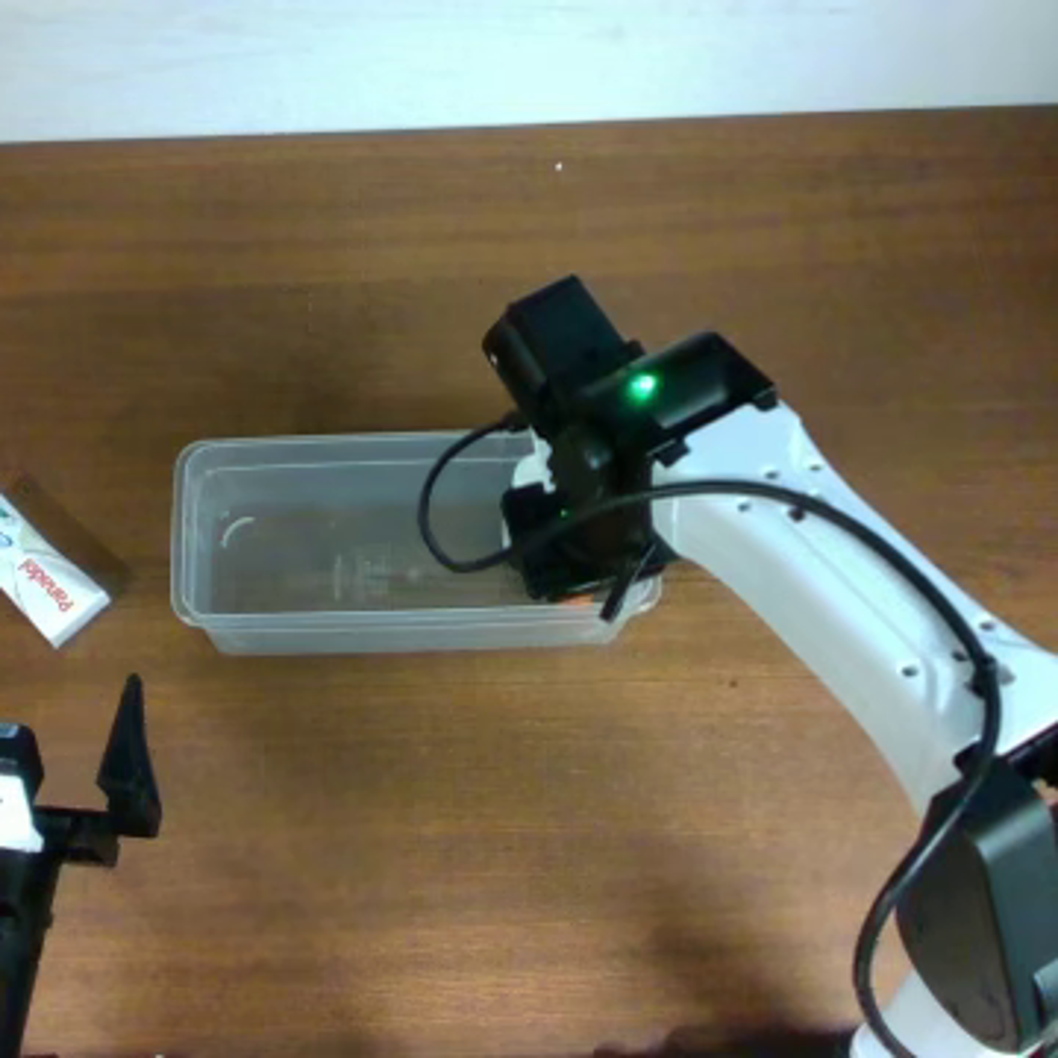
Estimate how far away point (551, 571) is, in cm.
74.3
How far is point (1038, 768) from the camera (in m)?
0.477
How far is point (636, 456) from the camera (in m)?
0.567
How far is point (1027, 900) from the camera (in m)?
0.442
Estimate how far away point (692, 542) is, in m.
0.569
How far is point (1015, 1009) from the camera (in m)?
0.457
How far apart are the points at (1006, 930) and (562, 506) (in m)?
0.327
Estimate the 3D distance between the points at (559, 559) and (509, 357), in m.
0.129
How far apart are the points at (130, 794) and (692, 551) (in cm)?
32.2
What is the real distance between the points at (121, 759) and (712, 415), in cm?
35.6
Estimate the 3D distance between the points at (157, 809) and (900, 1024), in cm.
39.3
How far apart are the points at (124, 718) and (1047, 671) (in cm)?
46.1
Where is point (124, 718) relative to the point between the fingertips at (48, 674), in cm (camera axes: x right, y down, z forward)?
5.0, 2.0, -3.4
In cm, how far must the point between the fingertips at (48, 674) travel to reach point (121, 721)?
6.4
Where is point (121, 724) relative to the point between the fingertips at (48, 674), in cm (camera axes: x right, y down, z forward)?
4.9, 2.3, -3.7
